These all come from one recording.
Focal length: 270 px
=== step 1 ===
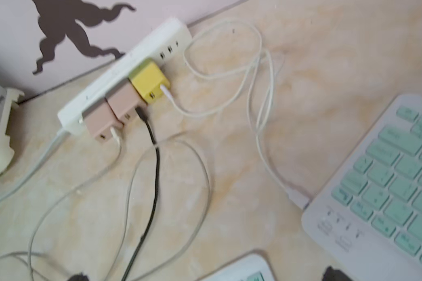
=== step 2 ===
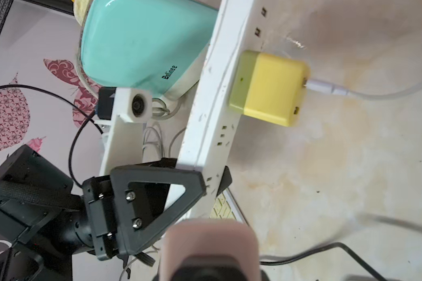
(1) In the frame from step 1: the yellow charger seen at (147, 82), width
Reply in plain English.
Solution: A gripper closing on the yellow charger seen at (147, 82) needs an opening of about 0.044 metres.
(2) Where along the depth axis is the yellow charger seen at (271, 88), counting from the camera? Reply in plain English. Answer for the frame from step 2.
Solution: The camera is separated from the yellow charger seen at (271, 88) by 0.172 metres.
